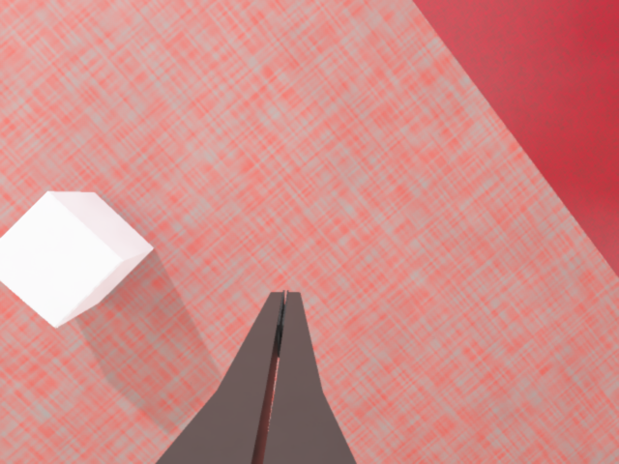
> Taking depth into account, what's the distance between the spot at (113, 133) and the block located at (68, 254)?
around 3.9 in
> Does the spot at (94, 180) lie farther from the camera than the block located at (68, 254)?
yep
> How far is the spot at (188, 128) from where the picture was taken?
around 11.1 in
